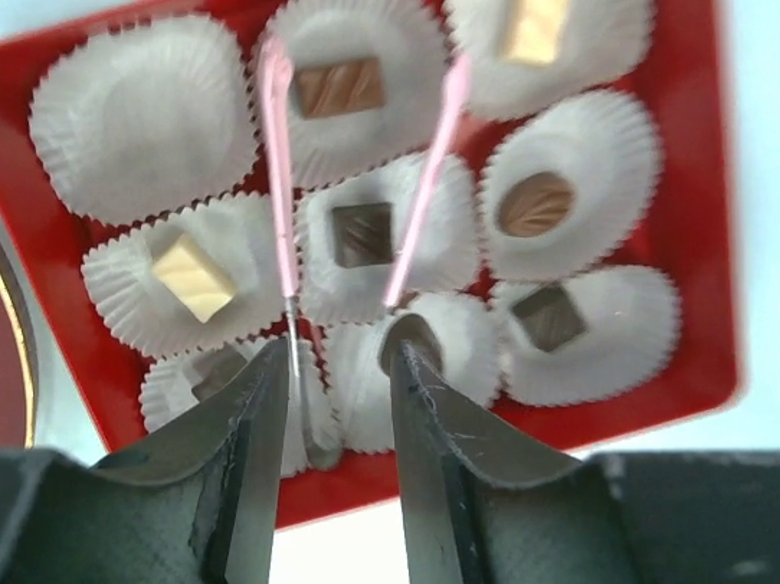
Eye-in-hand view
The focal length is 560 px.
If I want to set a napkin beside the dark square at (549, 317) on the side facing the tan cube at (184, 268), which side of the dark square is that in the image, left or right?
left
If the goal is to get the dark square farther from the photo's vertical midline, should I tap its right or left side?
left
